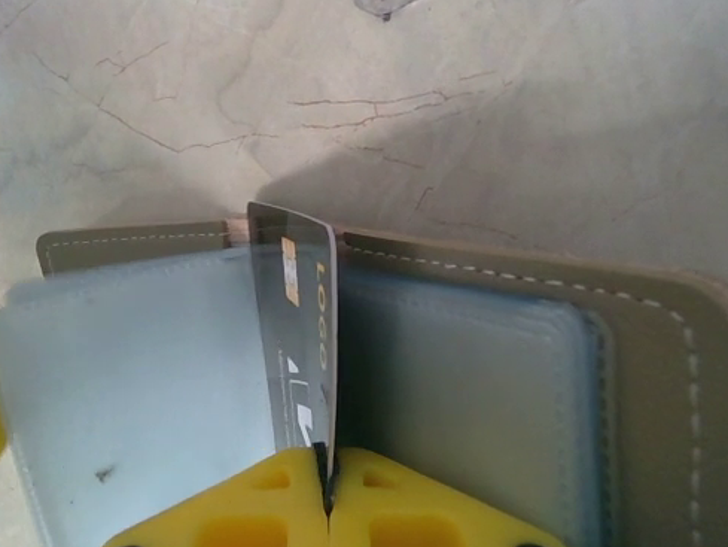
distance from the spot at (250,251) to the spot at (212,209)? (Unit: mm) 16 mm
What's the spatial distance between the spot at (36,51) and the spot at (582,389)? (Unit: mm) 160 mm
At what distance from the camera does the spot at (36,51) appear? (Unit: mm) 151 mm
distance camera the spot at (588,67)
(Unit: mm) 84 mm
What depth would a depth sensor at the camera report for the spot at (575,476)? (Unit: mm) 67 mm
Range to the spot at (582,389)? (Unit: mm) 66 mm
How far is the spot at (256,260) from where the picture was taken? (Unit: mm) 117 mm
